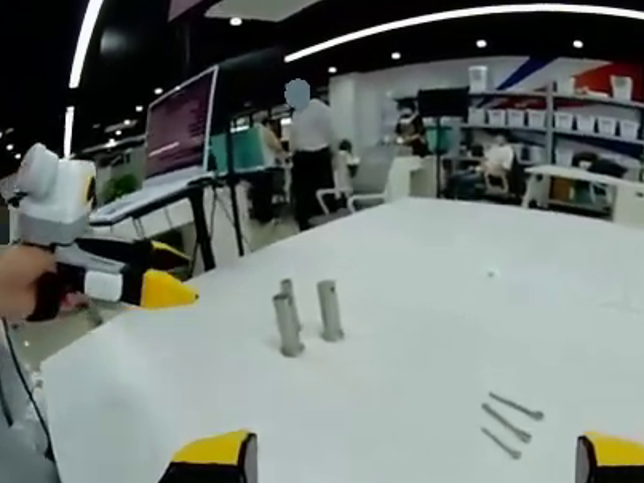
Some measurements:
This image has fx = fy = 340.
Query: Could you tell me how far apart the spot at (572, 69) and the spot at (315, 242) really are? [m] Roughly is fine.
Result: 5.75 meters
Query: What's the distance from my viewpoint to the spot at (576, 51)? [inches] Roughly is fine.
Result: 147 inches
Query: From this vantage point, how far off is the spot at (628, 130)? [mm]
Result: 3271 millimeters
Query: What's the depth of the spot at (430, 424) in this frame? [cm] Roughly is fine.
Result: 22 centimeters
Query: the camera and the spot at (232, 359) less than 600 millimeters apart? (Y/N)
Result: Y
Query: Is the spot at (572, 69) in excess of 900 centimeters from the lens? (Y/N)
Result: N
